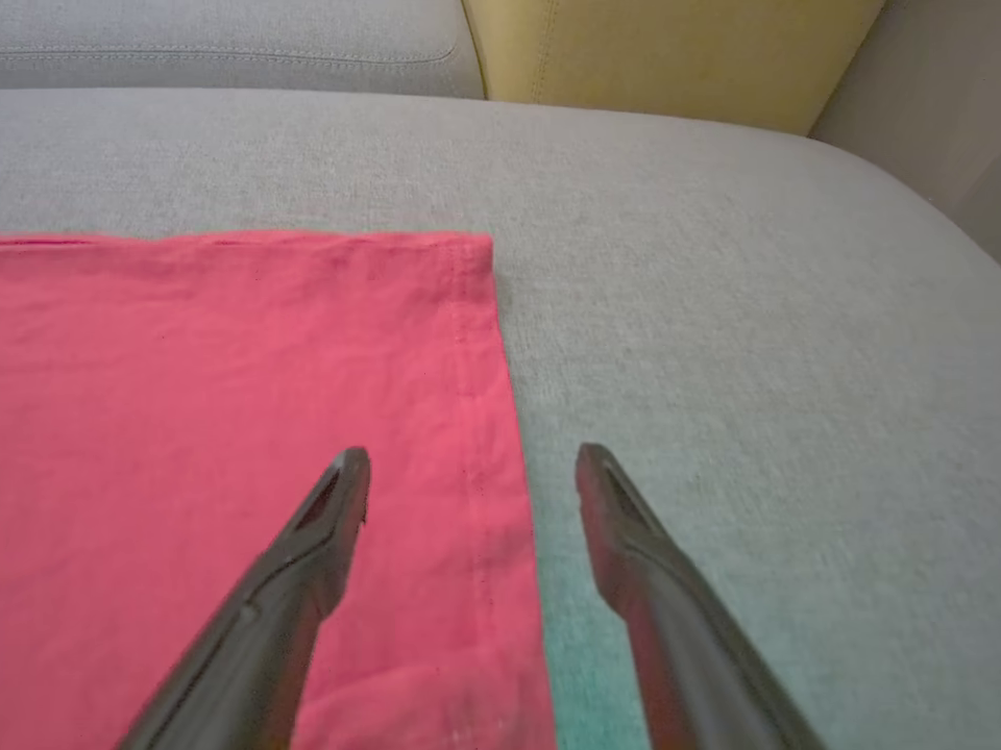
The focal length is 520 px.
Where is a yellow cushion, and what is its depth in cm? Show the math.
Location: (737, 60)
Edge pixels: (482, 67), (845, 67)
Span in the image = 845 − 482 = 363 px
Physical span ≈ 32.6 cm
Distance from the camera = focal length × physical span / span in the image = 520 × 32.6 / 363 = 46.7 cm
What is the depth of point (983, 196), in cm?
37.6
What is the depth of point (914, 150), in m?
0.41
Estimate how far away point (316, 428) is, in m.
0.15
